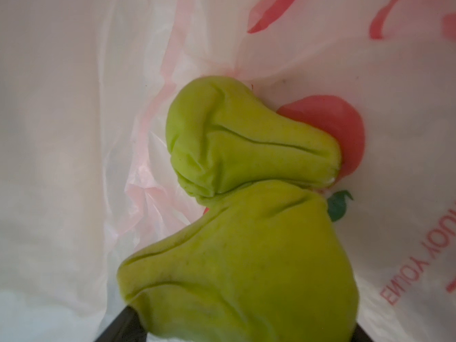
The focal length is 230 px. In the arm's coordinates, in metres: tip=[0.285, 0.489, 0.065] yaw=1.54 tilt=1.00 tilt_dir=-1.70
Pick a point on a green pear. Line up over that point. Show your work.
Green pear: pixel (239, 278)
Going straight down, the gripper lands at: (230, 310)
Offset right in the image ≈ 0.014 m
Offset up in the image ≈ 0.030 m
Image right, in the arm's axes = (cos(yaw), sin(yaw)) = (cos(1.54), sin(1.54)) = (0.031, 1.000)
Image up, in the arm's axes = (-sin(yaw), cos(yaw)) = (-1.000, 0.031)
Move = offset right × image right + offset up × image up = 0.014 × (0.031, 1.000) + 0.030 × (-1.000, 0.031) = (-0.030, 0.015) m
Goal = tip + move = (0.285, 0.489) + (-0.030, 0.015) = (0.255, 0.504) m
Distance to move = √((-0.030)² + 0.015²) = 0.034 m
Already lined up (within 0.02 m)? 0.034 ≥ 0.02, so no
